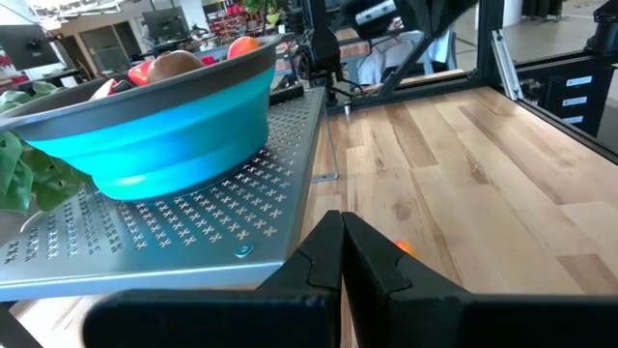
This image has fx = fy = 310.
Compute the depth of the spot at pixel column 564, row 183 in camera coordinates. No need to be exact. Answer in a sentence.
Seen from the camera, the spot at pixel column 564, row 183 lies at a depth of 37 cm.
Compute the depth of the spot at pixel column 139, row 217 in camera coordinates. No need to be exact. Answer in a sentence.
Seen from the camera, the spot at pixel column 139, row 217 lies at a depth of 22 cm.
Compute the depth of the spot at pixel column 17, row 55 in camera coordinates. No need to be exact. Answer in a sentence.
Seen from the camera, the spot at pixel column 17, row 55 lies at a depth of 360 cm.
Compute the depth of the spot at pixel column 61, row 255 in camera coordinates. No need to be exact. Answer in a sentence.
Seen from the camera, the spot at pixel column 61, row 255 lies at a depth of 20 cm.
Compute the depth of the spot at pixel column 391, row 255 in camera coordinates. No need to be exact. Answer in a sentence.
Seen from the camera, the spot at pixel column 391, row 255 lies at a depth of 7 cm.
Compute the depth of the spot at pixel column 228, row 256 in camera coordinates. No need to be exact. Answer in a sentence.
Seen from the camera, the spot at pixel column 228, row 256 lies at a depth of 16 cm.
